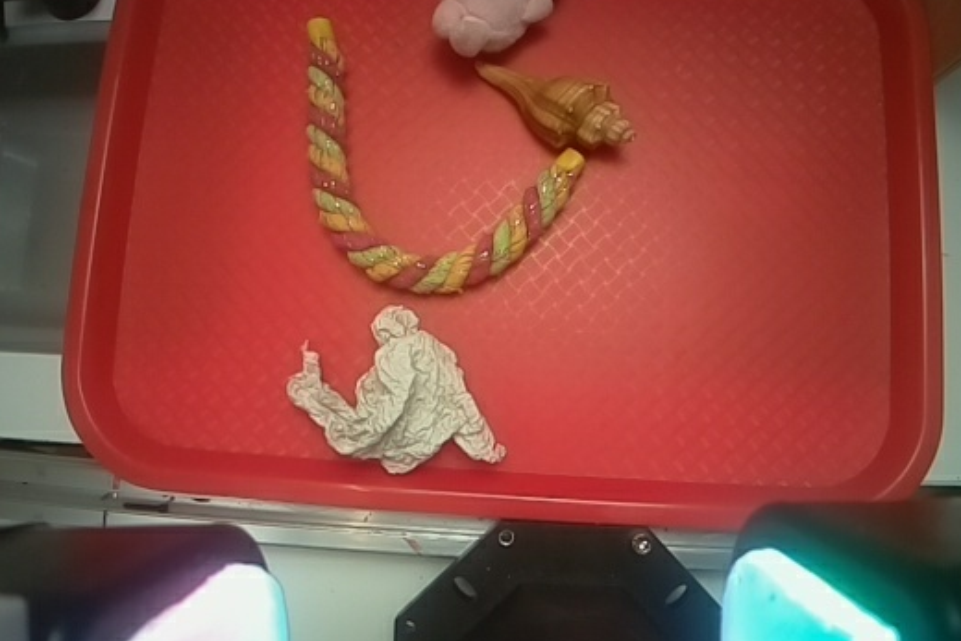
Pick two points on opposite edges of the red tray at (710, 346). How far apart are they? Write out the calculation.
Physical span: about 44.0 cm
Edges: (87, 184), (938, 231)
Span in the image = sqrt((938 - 87)^2 + (231 - 184)^2) = 852 px
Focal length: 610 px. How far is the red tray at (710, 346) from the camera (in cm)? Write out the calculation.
Depth = focal length * physical span / span in the image = 610 * 44.0 / 852 = 31.5 cm
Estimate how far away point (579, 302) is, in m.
0.309
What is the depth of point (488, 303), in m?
0.309
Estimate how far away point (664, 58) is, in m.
0.320
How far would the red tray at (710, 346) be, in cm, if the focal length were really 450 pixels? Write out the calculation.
Depth = focal length * physical span / span in the image = 450 * 44.0 / 852 = 23.2 cm
